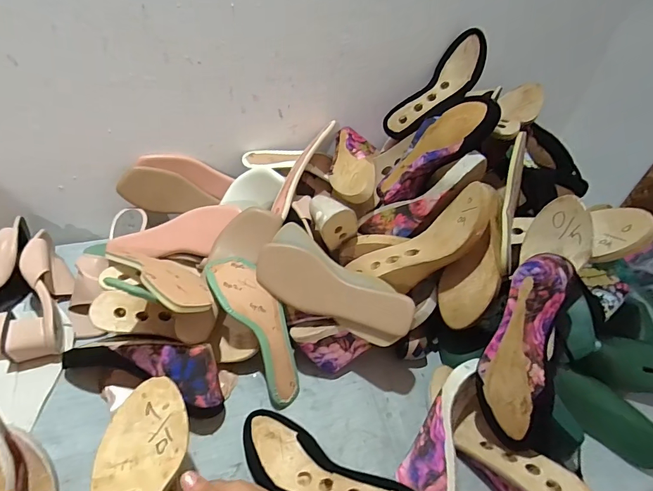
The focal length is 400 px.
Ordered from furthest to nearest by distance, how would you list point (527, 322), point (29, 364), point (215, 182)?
1. point (215, 182)
2. point (29, 364)
3. point (527, 322)

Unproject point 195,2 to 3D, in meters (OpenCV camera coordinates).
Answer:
(-0.191, -0.354, 0.571)

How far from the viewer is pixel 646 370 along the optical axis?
2.022ft

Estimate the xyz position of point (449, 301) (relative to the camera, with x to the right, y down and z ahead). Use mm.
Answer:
(184, 84, 594)

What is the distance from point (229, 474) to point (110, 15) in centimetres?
63.2

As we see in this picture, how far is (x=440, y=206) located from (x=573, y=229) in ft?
0.599

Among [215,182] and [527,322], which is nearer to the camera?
[527,322]

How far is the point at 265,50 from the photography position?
0.650m

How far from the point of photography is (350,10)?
0.685m

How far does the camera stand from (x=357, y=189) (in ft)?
2.148

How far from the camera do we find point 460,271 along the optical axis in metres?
0.591

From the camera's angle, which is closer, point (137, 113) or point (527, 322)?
point (527, 322)

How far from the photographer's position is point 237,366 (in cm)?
60.1

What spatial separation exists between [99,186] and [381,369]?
57.8cm

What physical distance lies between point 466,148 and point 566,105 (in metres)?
0.578

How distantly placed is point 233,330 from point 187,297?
4.82 inches

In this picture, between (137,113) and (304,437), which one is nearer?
(304,437)

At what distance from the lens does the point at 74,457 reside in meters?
0.486

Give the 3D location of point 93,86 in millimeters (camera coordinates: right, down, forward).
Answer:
(-353, -240, 592)

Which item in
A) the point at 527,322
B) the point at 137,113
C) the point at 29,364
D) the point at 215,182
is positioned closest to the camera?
the point at 527,322

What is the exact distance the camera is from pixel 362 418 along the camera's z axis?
56.5 centimetres

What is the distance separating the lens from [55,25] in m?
0.526

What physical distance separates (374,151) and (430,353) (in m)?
0.405
